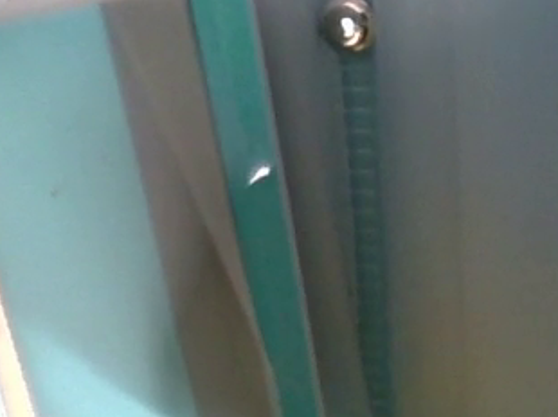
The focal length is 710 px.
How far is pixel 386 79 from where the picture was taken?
2.96 inches

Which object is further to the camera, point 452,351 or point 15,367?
point 15,367

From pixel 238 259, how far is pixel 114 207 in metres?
0.019

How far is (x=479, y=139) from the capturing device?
0.073 metres

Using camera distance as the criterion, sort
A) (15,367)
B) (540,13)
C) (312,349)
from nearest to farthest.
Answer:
(540,13)
(312,349)
(15,367)

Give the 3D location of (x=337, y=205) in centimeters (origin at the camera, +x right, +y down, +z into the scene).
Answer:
(0.6, 0.0, 8.2)

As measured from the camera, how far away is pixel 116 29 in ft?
0.278

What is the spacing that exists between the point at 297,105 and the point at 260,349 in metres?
0.031

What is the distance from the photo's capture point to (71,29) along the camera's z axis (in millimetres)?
88

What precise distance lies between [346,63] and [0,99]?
0.167 feet

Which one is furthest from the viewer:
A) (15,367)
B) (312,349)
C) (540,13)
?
(15,367)

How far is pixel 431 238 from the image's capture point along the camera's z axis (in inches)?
3.10

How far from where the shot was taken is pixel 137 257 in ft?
0.310

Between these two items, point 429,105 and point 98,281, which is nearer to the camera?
point 429,105

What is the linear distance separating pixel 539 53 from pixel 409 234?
0.076 ft

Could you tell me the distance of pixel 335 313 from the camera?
0.283ft

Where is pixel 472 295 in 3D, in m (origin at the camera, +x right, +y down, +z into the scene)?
(0.021, 0.009, 0.079)

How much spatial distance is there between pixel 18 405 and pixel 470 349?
0.096 m

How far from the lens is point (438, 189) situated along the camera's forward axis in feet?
0.251

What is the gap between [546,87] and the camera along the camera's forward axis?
0.069 metres

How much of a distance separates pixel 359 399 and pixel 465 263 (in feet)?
0.076

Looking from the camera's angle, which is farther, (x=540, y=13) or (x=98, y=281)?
(x=98, y=281)

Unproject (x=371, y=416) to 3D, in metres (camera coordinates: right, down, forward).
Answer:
(0.011, 0.026, 0.089)
